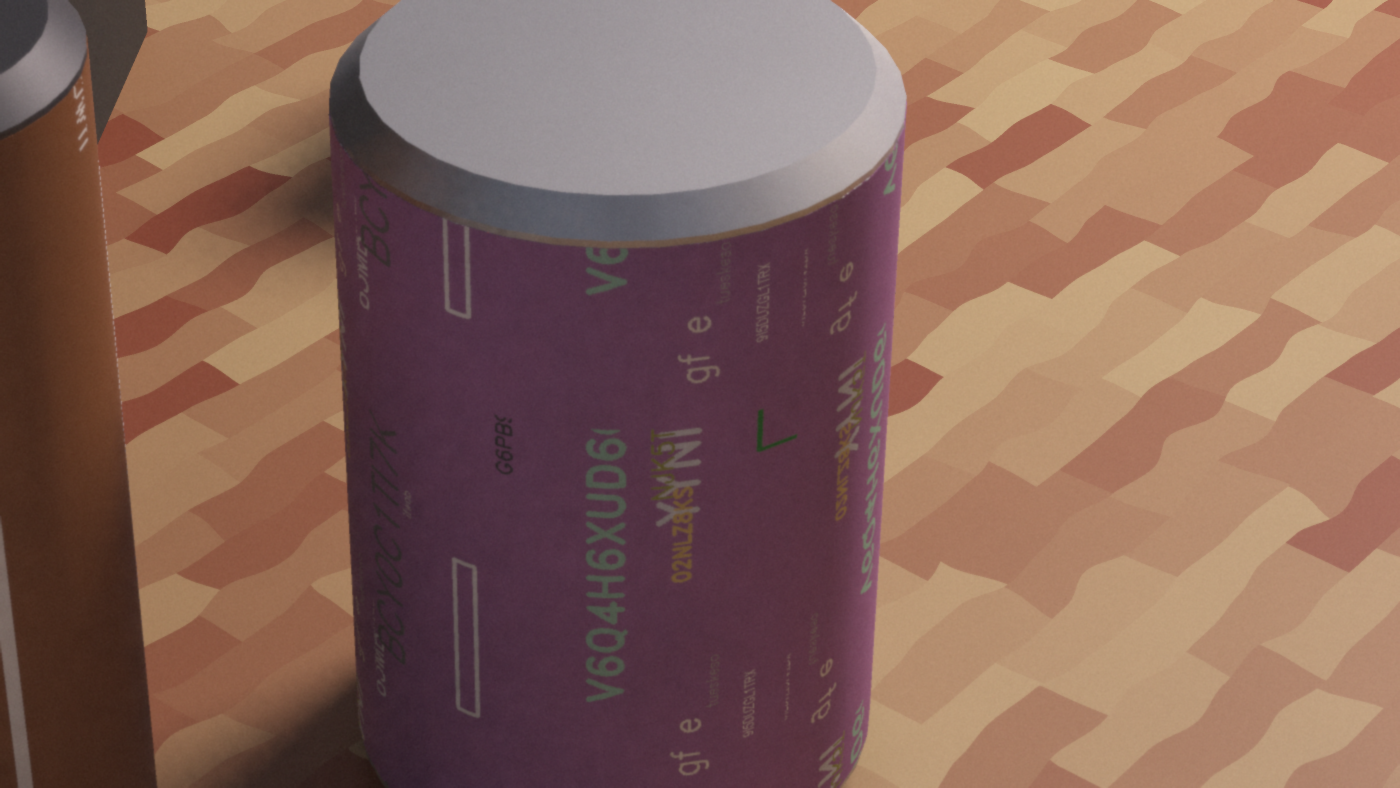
The distance from the camera to the surface at column 211, row 52 is 26.0 in.
The distance from the camera to the surface at column 879, row 587 is 20.6 in.
In camera coordinates, the surface at column 629, row 598 has a depth of 17.1 in.
The z-distance from the camera to the surface at column 69, row 15 is 15.6 in.
The camera sees the surface at column 621, row 520 at a depth of 16.9 in.
The surface at column 446, row 680 has a depth from the camera of 17.8 in.
Straight-line distance, the surface at column 879, row 587 to the surface at column 211, row 52: 8.2 in.
